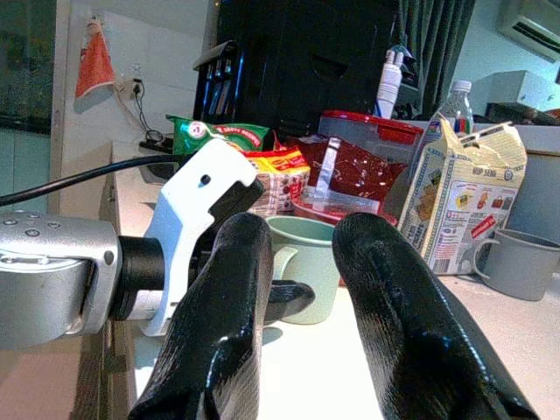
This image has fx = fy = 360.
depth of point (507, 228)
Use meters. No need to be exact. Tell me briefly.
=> From the lens, point (507, 228) is about 0.57 m away.
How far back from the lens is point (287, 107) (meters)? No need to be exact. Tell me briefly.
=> From where the picture was taken, point (287, 107) is about 0.61 m away.
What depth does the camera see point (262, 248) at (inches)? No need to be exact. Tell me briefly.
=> The camera is separated from point (262, 248) by 4 in.
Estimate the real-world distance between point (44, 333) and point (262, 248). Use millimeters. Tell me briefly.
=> Between point (44, 333) and point (262, 248), the distance is 131 mm.
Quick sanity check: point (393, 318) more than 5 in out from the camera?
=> No
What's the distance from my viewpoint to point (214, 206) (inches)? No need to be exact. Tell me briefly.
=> The range from the camera to point (214, 206) is 7 in.
